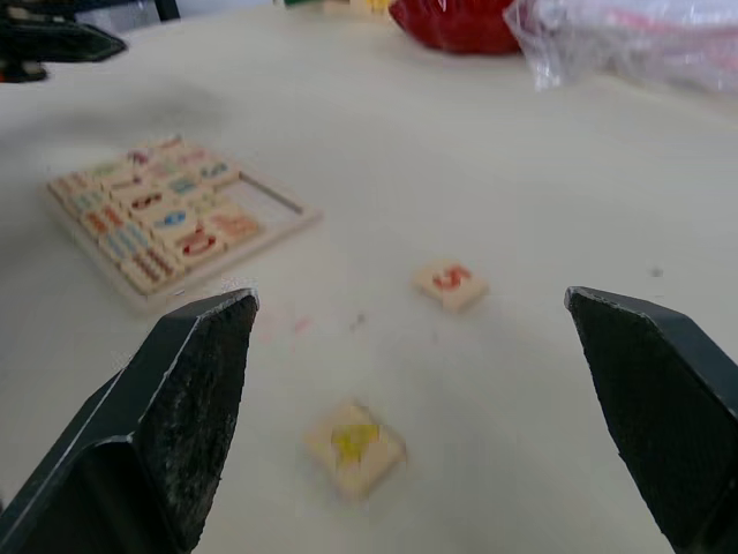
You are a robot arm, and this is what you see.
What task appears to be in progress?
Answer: Placing wooden tiles into a puzzle board.
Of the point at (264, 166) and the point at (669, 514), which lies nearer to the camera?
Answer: the point at (669, 514)
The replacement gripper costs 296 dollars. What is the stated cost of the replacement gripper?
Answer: The replacement gripper costs 296 dollars.
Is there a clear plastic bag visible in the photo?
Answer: Yes, there is.
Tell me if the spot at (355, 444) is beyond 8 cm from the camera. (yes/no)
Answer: yes
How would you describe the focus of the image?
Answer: The image is noticeably blurred, particularly across the tabletop and the objects on it.
